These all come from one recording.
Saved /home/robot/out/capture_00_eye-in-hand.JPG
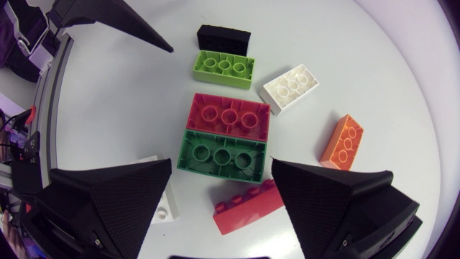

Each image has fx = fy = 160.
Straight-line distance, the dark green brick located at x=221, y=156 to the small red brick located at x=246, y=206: 4.4 cm.
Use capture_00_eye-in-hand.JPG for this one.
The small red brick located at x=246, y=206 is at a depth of 11.4 cm.
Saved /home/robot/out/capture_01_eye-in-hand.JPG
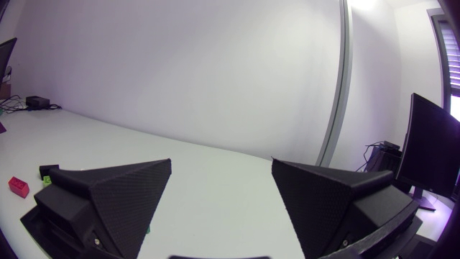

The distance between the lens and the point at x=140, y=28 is 66.5 cm.
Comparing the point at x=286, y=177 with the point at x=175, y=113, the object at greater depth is the point at x=175, y=113.
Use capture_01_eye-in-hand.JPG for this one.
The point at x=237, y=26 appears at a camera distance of 71.3 cm.
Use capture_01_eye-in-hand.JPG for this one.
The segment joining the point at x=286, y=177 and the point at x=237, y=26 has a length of 80.2 cm.
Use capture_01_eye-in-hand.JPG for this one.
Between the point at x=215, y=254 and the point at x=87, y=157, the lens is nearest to the point at x=215, y=254.
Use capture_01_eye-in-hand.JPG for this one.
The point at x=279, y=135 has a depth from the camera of 83.5 cm.
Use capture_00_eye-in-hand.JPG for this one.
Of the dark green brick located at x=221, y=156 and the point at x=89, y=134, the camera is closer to the dark green brick located at x=221, y=156.
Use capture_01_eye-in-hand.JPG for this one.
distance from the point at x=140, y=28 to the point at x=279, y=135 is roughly 92.3 cm
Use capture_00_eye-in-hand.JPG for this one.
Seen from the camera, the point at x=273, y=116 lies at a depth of 17.1 cm.
